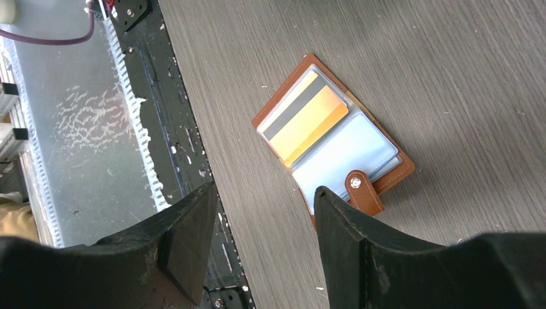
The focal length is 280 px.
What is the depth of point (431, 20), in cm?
23.3
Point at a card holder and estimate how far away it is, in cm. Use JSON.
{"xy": [374, 170], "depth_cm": 23.5}
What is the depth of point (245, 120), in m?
0.34
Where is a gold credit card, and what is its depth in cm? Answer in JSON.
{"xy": [311, 109], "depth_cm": 28.1}
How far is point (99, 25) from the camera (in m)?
0.47
